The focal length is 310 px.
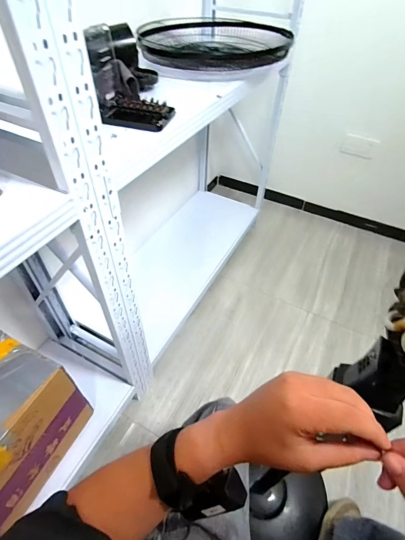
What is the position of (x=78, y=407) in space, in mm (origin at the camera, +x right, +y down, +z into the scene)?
(-360, 398, 892)

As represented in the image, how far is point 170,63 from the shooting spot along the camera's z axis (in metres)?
1.00

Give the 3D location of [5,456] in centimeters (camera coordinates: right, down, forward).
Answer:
(-43.7, 41.4, 68.4)

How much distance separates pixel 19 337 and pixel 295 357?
3.514 feet

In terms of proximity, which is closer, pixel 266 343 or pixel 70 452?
pixel 70 452

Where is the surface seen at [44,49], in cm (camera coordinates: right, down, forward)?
(-19.9, -27.6, 38.6)

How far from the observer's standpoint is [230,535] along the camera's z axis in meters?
0.48

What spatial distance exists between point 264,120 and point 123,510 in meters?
1.60

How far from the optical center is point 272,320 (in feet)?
4.69

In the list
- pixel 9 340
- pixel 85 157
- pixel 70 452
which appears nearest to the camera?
pixel 85 157

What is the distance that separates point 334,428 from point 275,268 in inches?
58.10

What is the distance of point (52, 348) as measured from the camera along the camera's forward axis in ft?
3.83

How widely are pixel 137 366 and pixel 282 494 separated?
23.77 inches

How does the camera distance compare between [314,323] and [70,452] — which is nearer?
[70,452]

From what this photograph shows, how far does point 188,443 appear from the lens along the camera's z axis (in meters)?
0.30

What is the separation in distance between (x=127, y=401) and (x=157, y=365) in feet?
0.66

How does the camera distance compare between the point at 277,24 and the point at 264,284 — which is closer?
the point at 277,24

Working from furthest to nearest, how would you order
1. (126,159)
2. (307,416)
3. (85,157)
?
(126,159) → (85,157) → (307,416)

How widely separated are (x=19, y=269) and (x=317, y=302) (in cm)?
126.0

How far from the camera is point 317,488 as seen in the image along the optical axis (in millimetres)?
960

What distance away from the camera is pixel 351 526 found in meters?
0.77

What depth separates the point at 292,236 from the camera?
1.83 meters

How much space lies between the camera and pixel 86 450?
3.114 ft
